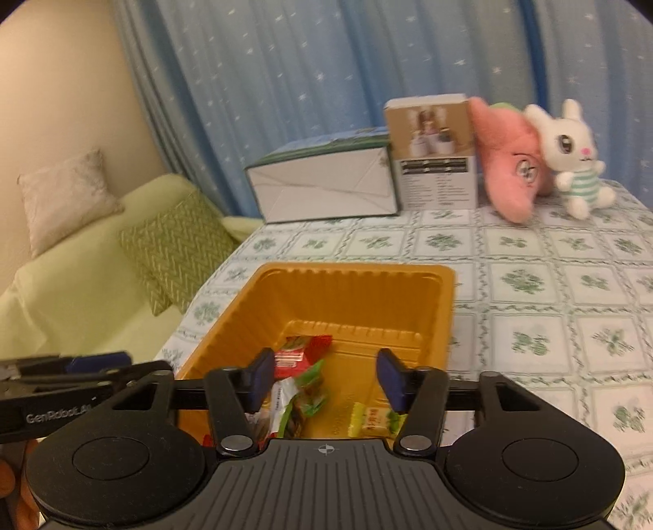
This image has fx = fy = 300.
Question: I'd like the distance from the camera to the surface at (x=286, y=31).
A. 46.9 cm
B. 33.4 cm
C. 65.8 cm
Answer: C. 65.8 cm

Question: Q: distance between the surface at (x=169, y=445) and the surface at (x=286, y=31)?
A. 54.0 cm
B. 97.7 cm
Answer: B. 97.7 cm

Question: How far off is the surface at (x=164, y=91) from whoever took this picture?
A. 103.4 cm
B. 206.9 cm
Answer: A. 103.4 cm

